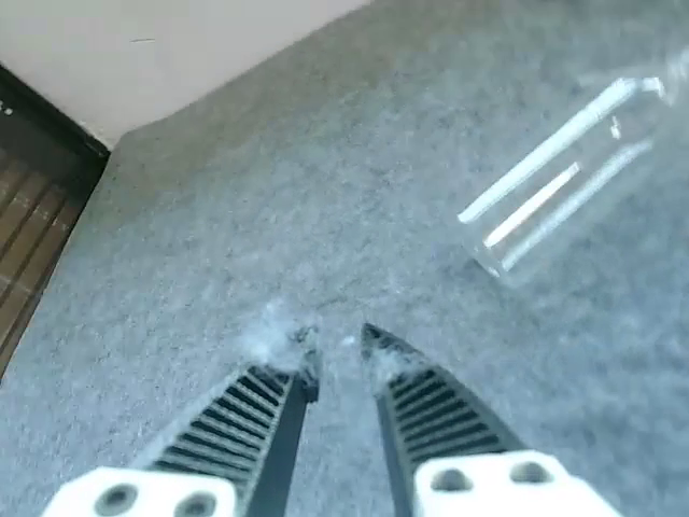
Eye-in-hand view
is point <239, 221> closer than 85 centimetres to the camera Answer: Yes.
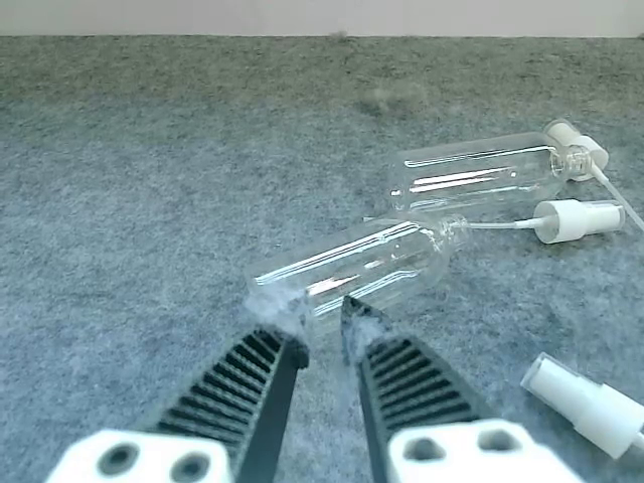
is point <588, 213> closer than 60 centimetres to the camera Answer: Yes.
